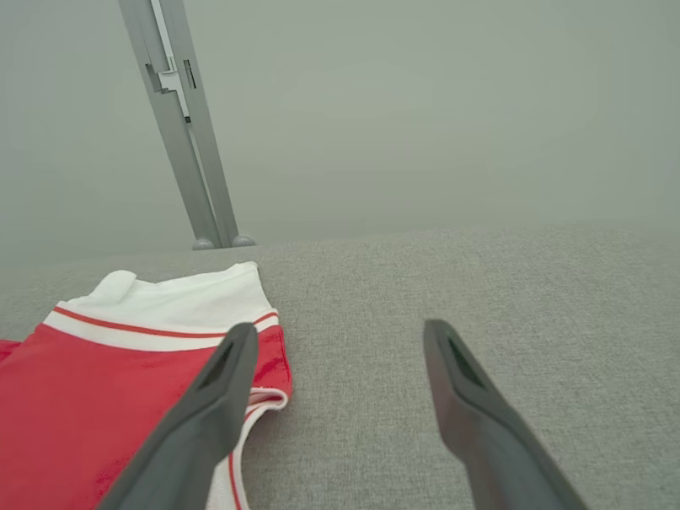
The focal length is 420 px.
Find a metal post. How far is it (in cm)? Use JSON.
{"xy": [182, 125], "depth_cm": 60.3}
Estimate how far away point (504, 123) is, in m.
0.586
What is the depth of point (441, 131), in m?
0.595
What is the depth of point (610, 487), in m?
0.171
